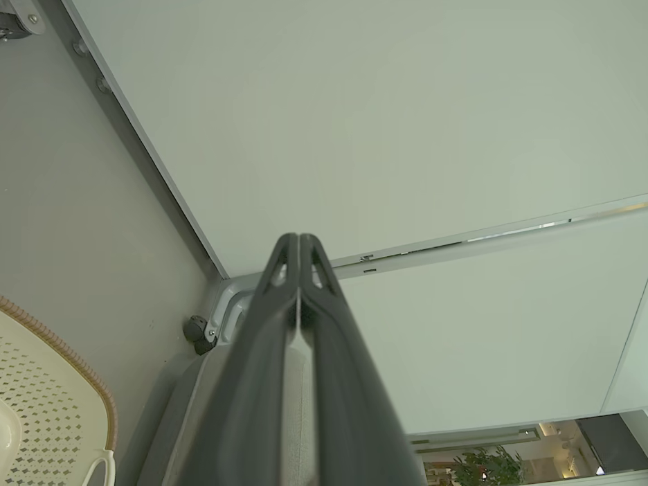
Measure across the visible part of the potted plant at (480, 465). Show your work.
Actual size ≈ 78.3 cm
Opposite edges: (453, 465), (520, 465)
Size in pixels = 520 - 453 = 67 px
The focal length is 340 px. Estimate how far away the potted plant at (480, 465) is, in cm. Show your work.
Depth = focal length * actual size / size in pixels = 340 * 78.3 / 67 = 397.3 cm
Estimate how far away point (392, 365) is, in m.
1.187
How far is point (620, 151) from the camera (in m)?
0.699
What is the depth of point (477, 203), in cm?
80.5
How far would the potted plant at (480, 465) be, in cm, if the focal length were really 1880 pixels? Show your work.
Depth = focal length * actual size / size in pixels = 1880 * 78.3 / 67 = 2197.1 cm
